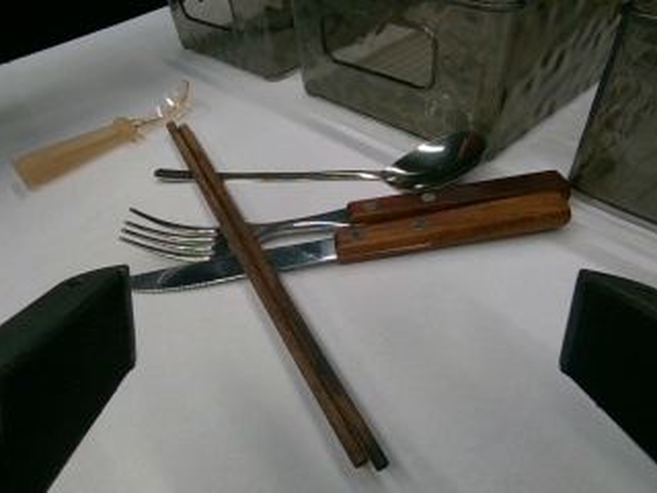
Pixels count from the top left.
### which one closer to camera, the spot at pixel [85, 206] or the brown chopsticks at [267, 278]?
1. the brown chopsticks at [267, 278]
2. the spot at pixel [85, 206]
1

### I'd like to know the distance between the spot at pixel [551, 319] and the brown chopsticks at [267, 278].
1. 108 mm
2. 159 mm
1

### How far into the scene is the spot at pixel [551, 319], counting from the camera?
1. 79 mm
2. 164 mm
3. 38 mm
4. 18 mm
2

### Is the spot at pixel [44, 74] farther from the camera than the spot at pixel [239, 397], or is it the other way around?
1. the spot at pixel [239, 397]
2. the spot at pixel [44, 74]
2

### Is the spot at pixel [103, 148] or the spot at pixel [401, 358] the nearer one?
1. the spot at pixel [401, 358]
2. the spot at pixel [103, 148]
1

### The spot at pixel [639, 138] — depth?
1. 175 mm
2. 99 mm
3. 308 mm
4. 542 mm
1

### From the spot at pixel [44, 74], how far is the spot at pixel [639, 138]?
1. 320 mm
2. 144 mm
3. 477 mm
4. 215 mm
3

